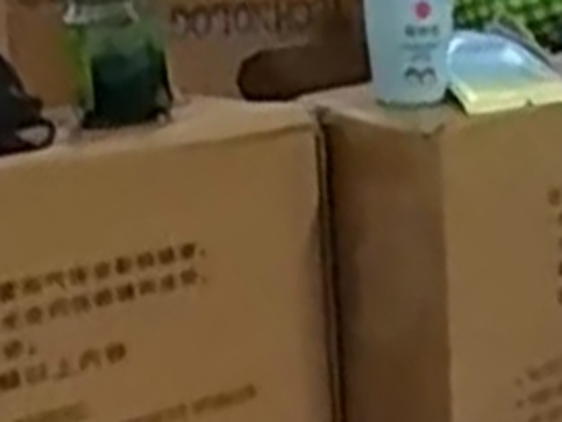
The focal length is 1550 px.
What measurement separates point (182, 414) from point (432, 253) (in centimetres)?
12.6

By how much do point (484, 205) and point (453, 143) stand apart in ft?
0.102

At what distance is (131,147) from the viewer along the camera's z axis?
25.35 inches

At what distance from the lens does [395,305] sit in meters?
0.681

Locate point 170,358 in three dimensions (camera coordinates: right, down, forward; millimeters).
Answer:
(-46, 62, 660)

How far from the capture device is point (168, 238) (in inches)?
25.56

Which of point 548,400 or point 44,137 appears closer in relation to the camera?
point 44,137

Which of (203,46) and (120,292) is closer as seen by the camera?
(120,292)

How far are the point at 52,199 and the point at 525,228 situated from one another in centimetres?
20.5

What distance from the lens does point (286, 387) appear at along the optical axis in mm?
694

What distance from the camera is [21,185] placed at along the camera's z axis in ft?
2.001

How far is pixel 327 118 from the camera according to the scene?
2.258 ft

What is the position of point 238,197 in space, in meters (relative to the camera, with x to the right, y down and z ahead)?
(-0.018, -0.006, 0.666)

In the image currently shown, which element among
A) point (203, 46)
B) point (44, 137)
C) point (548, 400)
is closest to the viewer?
point (44, 137)

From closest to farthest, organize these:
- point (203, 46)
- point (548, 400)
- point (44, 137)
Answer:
point (44, 137)
point (548, 400)
point (203, 46)

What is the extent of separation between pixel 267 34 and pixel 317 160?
0.240 m

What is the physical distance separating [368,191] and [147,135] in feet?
0.321

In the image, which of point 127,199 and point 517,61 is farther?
point 517,61

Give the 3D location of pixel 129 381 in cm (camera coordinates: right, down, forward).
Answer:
(-6.2, 7.0, 65.1)

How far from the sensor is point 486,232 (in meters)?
0.666

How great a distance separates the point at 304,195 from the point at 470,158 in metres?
0.075

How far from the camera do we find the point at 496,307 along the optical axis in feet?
2.215

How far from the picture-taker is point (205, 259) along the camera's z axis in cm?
66.3
